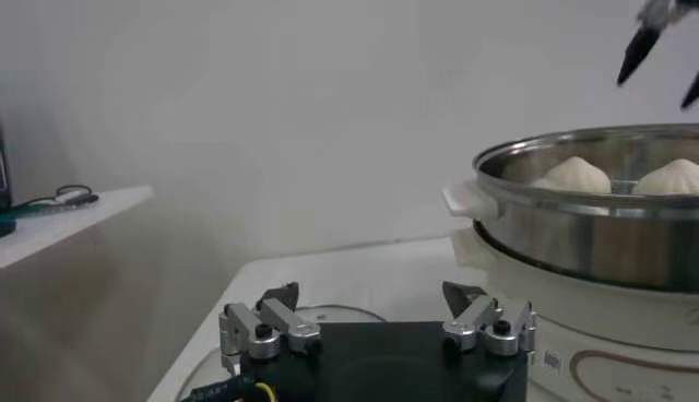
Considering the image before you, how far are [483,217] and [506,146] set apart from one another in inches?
6.34

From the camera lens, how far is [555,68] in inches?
25.11

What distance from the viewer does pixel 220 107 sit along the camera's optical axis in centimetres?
68.9

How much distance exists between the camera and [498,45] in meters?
0.63

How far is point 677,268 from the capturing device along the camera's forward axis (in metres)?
0.24

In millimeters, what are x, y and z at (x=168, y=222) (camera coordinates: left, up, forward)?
(397, -38, 769)

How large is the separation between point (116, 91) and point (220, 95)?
204 millimetres

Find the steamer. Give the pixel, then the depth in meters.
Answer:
(590, 225), 0.264 meters

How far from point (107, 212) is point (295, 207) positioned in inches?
12.93

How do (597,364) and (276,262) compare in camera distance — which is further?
(276,262)

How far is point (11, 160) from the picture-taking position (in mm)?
735

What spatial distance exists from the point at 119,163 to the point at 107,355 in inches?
20.02

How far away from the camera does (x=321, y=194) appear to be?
2.412 feet

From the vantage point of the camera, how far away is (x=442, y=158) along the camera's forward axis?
701 mm

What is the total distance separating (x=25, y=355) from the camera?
2.947 ft

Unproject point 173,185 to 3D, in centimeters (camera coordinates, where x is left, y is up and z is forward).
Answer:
(37.3, 4.0, 74.2)

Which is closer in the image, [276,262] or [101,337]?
[276,262]

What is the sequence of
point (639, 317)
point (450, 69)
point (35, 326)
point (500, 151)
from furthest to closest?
point (35, 326) > point (450, 69) > point (500, 151) > point (639, 317)
